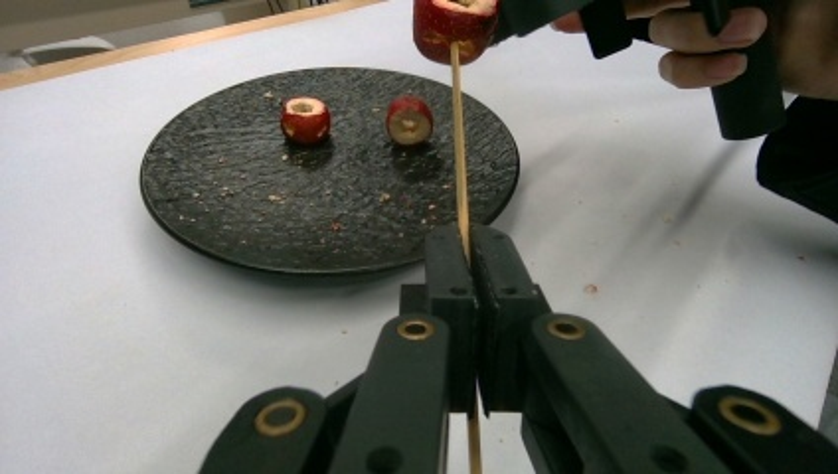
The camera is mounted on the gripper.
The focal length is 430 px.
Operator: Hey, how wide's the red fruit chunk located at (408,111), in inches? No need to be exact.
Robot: It measures about 1 inch.
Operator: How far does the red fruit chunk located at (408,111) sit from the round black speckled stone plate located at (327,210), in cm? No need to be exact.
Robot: That's roughly 8 centimetres.
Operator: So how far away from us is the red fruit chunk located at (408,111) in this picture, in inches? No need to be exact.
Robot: Around 10 inches.
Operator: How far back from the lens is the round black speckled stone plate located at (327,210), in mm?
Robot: 225 millimetres or so.
